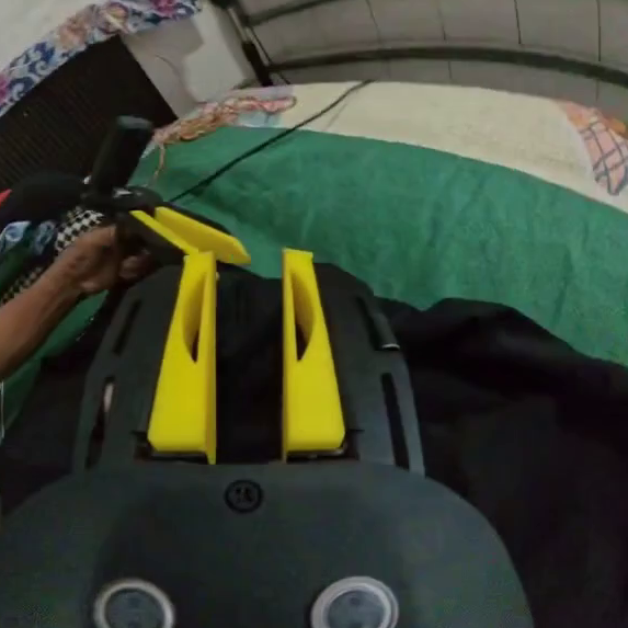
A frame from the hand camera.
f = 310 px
Query: Compare the depth of point (274,13) and point (385,197). Which is farther?
Result: Point (274,13).
Query: farther from camera: point (486,237) than point (233,47)? (yes/no)
Result: No.
Query: Checking: how far is point (233,47) from point (91,94)?
Result: Approx. 79.5 centimetres.
Query: What depth does the camera see point (310,99) at?
Result: Approx. 62.5 centimetres.
